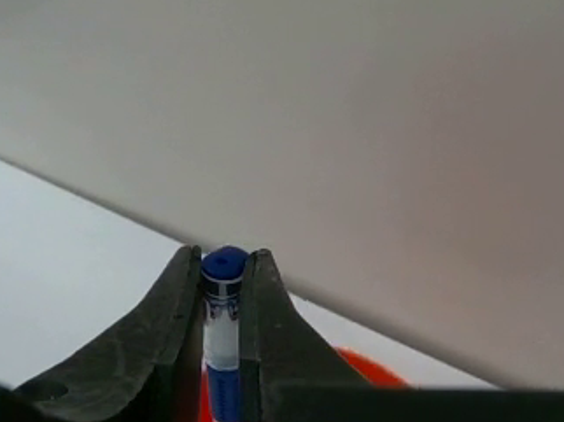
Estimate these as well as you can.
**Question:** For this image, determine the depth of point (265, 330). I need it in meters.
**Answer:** 0.098

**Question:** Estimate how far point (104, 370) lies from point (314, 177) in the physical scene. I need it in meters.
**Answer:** 0.321

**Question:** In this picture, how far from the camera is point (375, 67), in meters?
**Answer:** 0.318

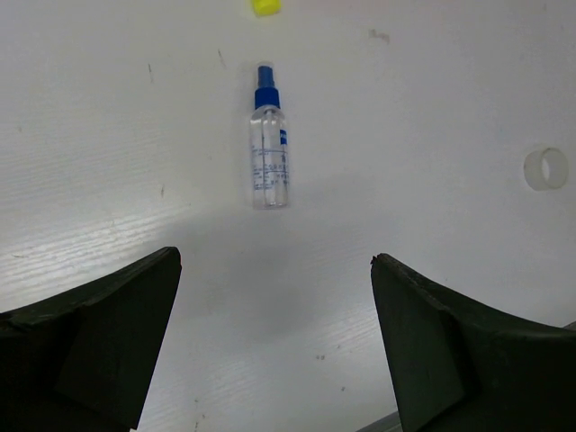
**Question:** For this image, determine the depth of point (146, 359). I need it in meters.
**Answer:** 0.118

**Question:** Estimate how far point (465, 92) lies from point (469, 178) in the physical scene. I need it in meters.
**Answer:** 0.101

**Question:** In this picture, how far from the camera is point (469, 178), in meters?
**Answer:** 0.402

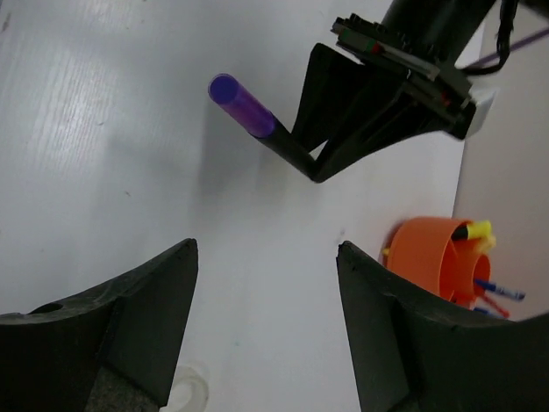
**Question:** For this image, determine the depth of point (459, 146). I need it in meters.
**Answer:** 0.653

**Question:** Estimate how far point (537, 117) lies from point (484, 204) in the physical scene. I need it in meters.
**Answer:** 0.170

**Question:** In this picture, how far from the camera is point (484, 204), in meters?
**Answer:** 0.619

